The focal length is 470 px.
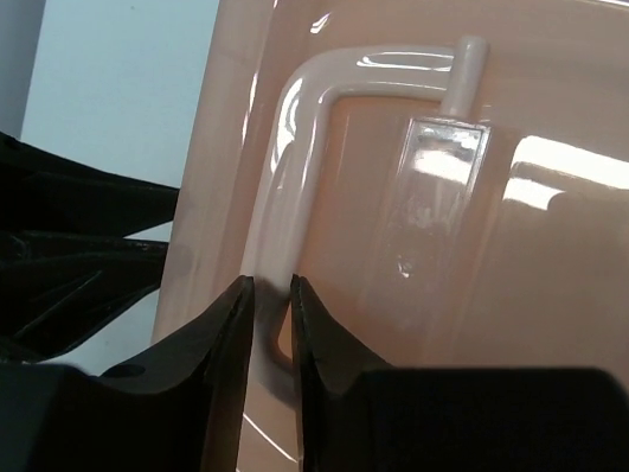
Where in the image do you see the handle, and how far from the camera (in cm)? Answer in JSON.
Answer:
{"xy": [274, 158], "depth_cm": 14.6}

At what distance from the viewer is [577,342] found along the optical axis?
10.8cm

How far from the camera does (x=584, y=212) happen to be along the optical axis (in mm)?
107

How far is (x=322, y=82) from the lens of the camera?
5.47 inches

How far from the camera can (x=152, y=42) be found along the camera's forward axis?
0.47 m

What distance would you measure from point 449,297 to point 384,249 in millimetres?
22

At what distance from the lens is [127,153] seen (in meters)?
0.49

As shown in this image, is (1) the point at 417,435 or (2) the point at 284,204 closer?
(1) the point at 417,435

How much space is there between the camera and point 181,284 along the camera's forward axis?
179 millimetres

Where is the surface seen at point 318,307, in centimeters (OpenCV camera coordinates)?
(0.1, 1.8, 11.4)

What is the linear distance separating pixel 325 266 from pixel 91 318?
0.12m

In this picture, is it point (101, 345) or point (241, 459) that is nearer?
point (241, 459)

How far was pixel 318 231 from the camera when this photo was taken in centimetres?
14.2

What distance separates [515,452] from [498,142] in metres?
0.10

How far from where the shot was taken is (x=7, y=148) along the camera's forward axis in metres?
0.19

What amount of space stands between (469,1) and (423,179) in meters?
0.05

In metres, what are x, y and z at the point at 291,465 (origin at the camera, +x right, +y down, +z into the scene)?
(-0.008, 0.076, 0.153)
